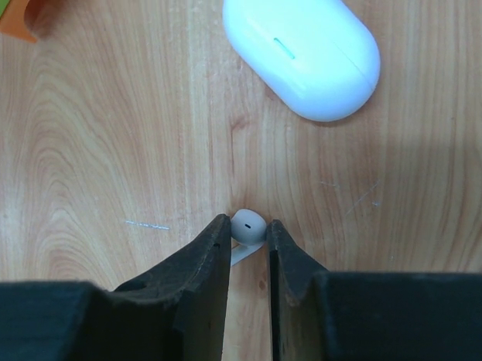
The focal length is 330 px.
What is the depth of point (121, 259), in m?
0.165
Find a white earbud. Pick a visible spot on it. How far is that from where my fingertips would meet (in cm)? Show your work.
Where the fingertips would meet: at (248, 223), depth ≈ 14.9 cm
White earbud: at (247, 223), depth ≈ 14.7 cm
Forward = object depth − fingertip depth = 14.7 − 14.9 = -0.2 cm
Right of the fingertips ≈ 0.0 cm
Down from the fingertips ≈ 0.0 cm
Total distance = √(forward² + right² + down²) = √((-0.2)² + 0.0² + 0.0²) = 0.2 cm
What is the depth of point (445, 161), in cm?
13.9
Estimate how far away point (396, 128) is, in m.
0.139
